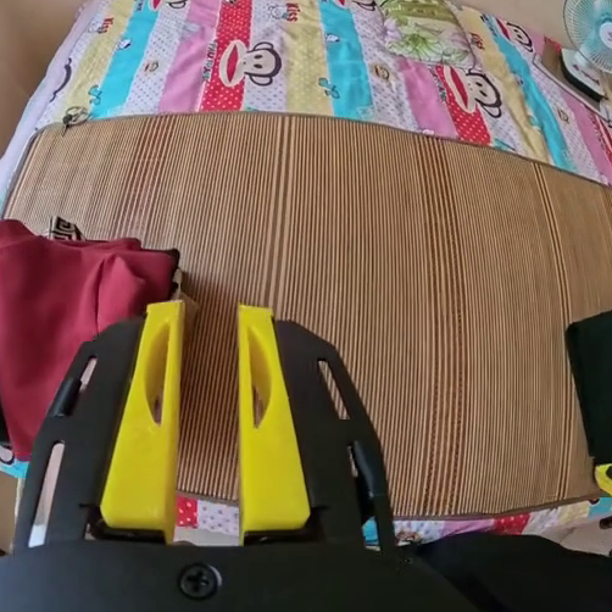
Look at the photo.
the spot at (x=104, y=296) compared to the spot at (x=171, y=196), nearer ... spot at (x=104, y=296)
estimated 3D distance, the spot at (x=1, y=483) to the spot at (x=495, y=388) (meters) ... 2.06
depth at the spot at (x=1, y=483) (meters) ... 1.08
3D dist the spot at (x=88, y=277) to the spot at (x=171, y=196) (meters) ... 0.37
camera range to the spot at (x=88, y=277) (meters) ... 0.48
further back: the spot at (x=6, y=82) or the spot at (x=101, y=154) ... spot at (x=6, y=82)
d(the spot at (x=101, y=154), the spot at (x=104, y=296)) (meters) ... 0.60
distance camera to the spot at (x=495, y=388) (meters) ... 0.73
